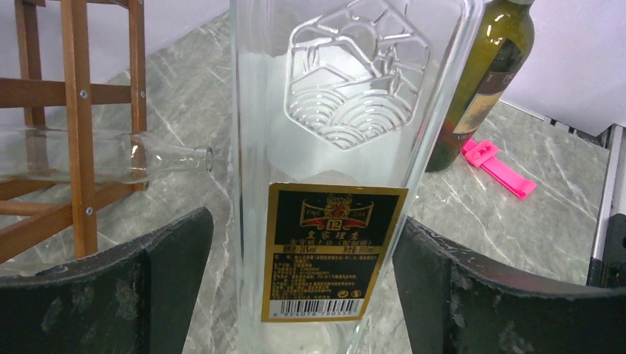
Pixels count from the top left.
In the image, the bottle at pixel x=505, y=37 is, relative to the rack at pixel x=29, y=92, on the right.
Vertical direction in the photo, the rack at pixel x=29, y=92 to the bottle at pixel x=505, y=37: up.
